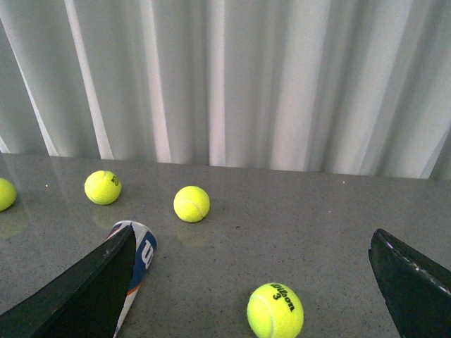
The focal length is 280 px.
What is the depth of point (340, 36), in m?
0.581
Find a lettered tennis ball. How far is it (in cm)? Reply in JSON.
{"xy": [275, 310], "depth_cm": 30.9}
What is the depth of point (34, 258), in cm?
45.1
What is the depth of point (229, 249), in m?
0.475
